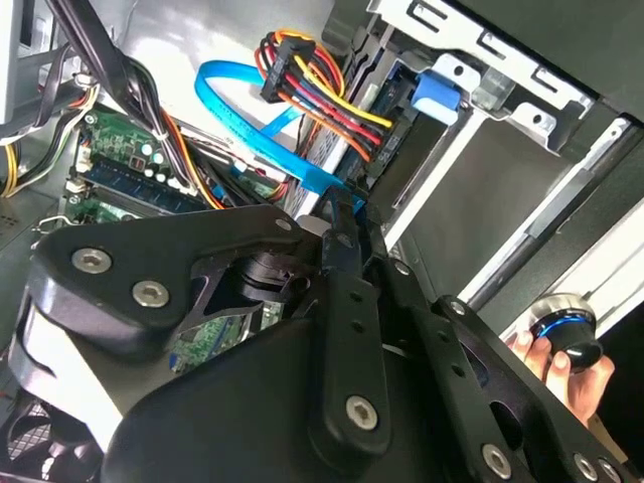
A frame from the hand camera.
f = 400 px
Please report the distance between the lens and the point at (459, 378). (Unit: mm)
Answer:
Approximately 81 millimetres
Find the distance between the point at (395, 342) and the point at (418, 231). (Unit: mm)
Answer:
Approximately 200 millimetres
Can you tell me whether the point at (312, 244) or the point at (418, 231) is closer to the camera?
Answer:
The point at (312, 244)
Say which is more distant from the camera: the point at (406, 29) or the point at (73, 252).
Answer:
The point at (406, 29)
